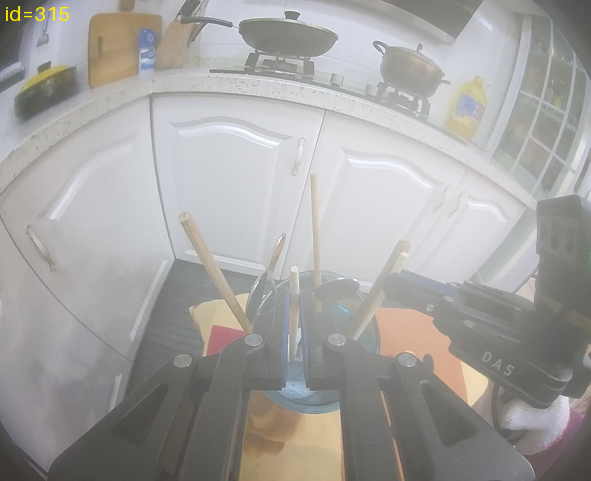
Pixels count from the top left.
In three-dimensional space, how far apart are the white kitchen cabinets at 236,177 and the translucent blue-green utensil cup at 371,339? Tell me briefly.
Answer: Around 53 centimeters.
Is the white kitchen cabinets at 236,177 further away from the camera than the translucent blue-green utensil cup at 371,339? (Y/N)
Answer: Y
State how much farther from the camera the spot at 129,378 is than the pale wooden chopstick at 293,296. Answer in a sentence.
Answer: The spot at 129,378 is 38 centimeters farther back.
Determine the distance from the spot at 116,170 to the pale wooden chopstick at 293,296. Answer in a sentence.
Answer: I get 52 centimeters.
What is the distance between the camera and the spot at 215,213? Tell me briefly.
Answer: Maybe 69 centimeters.
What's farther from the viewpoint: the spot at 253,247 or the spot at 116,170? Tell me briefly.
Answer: The spot at 253,247, I'd say.
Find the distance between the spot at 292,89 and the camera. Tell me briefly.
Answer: 40 centimeters.
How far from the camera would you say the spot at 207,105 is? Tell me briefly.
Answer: Approximately 45 centimeters.
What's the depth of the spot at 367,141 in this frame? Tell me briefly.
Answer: 49 centimeters or so.
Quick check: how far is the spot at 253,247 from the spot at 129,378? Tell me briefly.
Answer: Just about 65 centimeters.
